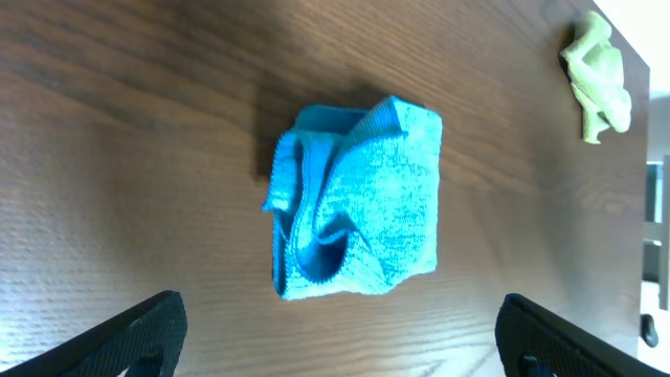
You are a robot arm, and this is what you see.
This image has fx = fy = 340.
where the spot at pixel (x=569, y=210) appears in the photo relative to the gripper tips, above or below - above
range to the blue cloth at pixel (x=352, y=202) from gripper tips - 4.7 in
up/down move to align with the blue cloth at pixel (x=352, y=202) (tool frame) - down: 1.1 in
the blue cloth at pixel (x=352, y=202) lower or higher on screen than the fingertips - higher
